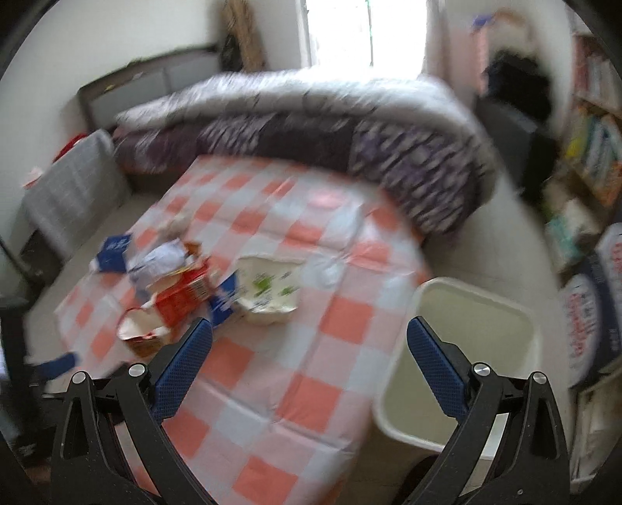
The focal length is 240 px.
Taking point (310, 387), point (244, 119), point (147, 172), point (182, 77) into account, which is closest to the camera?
point (310, 387)

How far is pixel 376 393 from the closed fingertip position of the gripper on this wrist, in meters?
0.14

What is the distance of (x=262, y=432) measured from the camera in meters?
0.18

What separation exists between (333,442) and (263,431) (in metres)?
0.07

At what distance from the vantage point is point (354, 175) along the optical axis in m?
0.51

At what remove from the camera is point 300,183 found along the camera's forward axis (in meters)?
0.48

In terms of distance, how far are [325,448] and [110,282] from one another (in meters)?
0.46

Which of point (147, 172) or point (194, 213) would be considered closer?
point (194, 213)

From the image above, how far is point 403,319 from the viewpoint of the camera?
0.26 m

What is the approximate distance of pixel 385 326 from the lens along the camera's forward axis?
0.25 meters

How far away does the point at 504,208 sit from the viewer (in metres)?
0.78

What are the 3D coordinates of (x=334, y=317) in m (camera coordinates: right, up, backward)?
(0.026, -0.073, -0.270)

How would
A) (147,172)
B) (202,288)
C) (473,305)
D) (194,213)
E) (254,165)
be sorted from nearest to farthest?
(202,288) < (473,305) < (194,213) < (254,165) < (147,172)

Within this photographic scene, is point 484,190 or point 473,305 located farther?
point 484,190

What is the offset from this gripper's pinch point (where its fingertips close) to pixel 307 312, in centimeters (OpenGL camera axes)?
(-0.5, -3.2, -15.0)

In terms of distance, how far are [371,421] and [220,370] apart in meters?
0.17

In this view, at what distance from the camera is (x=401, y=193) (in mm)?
501

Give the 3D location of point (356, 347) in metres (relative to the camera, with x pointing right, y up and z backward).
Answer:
(0.049, -0.100, -0.242)

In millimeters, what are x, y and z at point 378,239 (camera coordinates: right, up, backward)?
(101, 22, -351)

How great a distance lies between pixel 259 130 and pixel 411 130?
39.8 cm

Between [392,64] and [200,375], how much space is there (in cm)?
274.4

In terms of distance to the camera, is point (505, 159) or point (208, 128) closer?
point (208, 128)

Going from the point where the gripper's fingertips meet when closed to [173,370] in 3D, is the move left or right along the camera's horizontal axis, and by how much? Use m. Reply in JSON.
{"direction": "left", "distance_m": 0.051}

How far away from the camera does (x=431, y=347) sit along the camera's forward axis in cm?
8.2

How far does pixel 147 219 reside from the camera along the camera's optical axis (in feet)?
1.53

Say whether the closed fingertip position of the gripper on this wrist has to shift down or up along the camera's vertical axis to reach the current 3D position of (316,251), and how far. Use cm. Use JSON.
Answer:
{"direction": "up", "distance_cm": 4.1}

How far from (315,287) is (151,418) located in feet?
0.87
